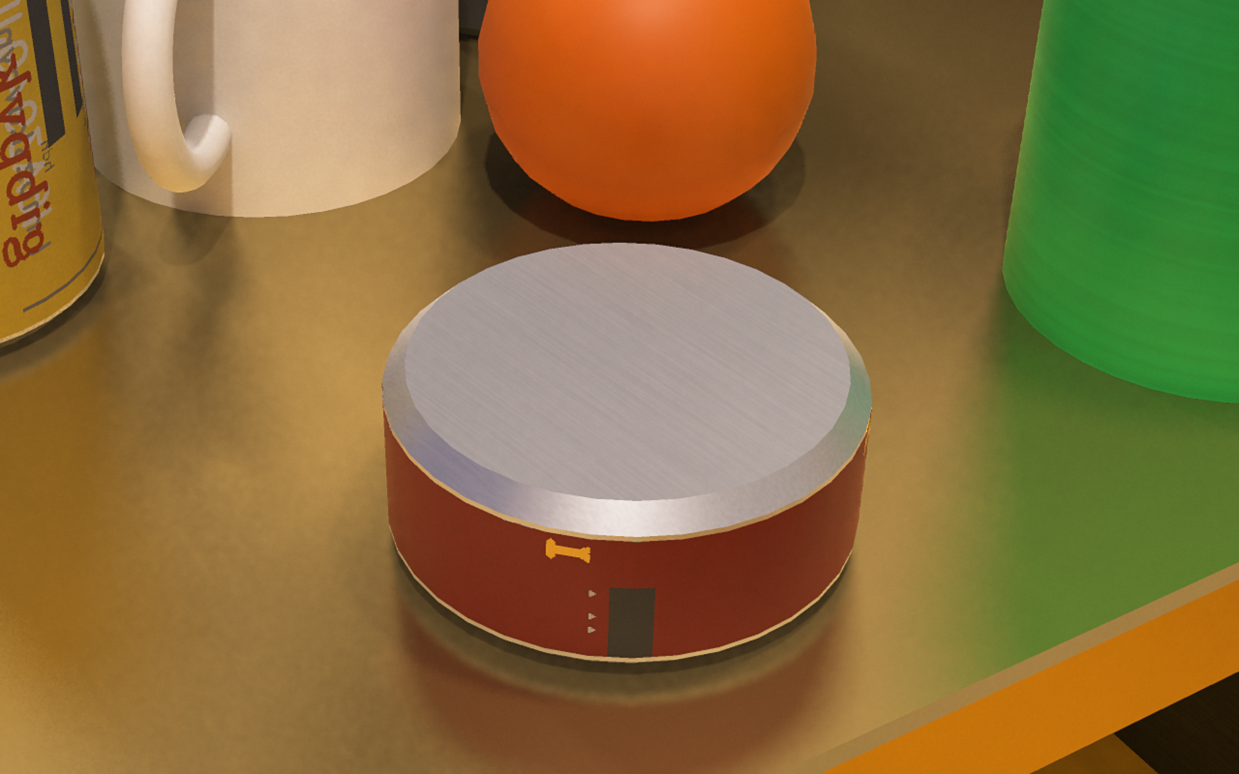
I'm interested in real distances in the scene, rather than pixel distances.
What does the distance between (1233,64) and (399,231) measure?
0.595 feet

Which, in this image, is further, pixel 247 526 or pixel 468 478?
pixel 247 526

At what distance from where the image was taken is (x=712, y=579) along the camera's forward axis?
1.119 feet

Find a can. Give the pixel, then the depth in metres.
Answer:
[624, 451], 0.344 metres

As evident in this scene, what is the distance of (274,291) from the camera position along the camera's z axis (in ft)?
1.452

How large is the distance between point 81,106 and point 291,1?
4.9cm

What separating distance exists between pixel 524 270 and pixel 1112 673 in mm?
128

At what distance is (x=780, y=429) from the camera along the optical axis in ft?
1.149

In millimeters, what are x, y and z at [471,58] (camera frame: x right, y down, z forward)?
(-37, -83, 531)

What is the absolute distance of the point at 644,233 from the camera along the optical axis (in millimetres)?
465

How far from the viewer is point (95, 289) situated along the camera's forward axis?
1.449ft

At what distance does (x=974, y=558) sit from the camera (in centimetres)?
37.9

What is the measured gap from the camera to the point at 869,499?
0.391 m

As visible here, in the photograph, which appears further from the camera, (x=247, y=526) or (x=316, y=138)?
(x=316, y=138)

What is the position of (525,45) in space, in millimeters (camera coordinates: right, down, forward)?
(-19, -70, 434)

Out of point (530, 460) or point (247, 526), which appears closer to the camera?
point (530, 460)

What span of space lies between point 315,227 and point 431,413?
125 mm

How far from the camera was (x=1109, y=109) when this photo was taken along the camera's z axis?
40.0cm
